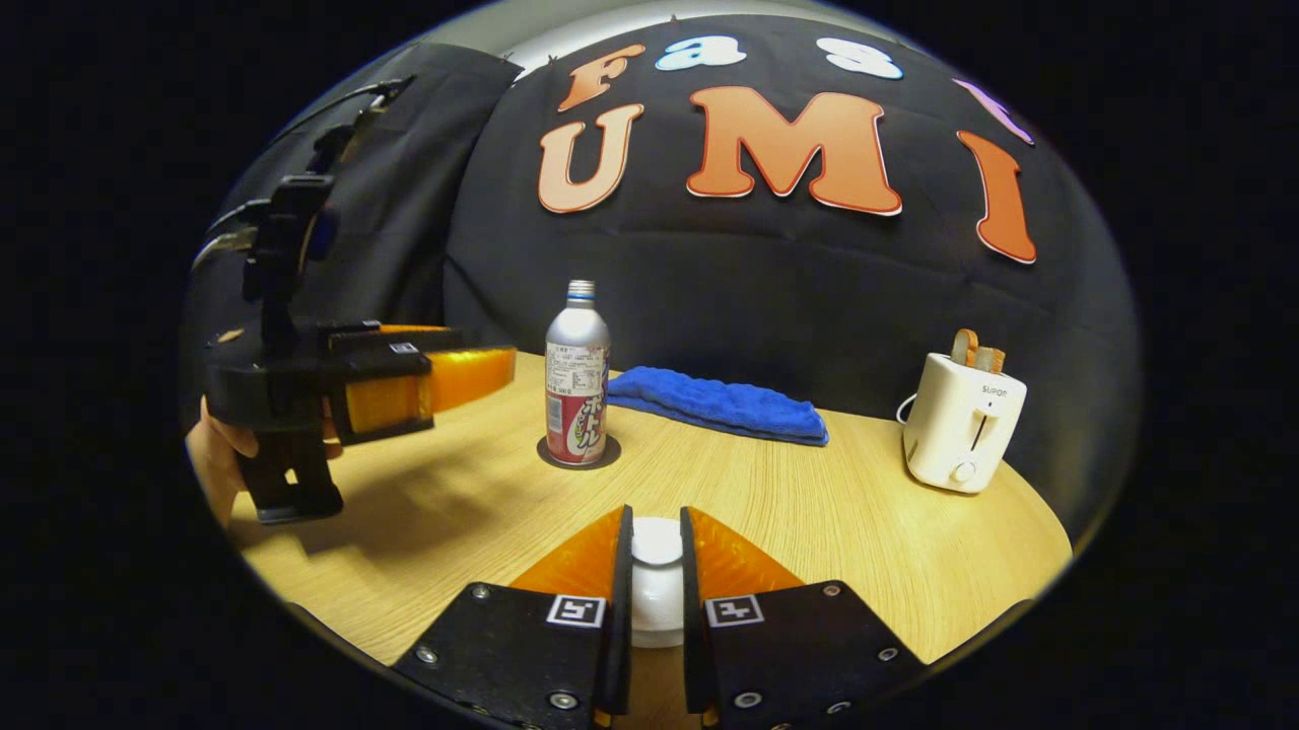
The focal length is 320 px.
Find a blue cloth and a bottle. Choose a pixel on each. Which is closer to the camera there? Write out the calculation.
Blue cloth: at (724, 407), depth ≈ 46.1 cm
Bottle: at (579, 331), depth ≈ 27.9 cm
Depths: 27.9 < 46.1
Answer: bottle
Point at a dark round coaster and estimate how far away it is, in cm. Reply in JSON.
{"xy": [611, 454], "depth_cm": 35.4}
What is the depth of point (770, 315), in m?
0.515
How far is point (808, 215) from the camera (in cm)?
42.2
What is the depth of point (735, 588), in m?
0.080
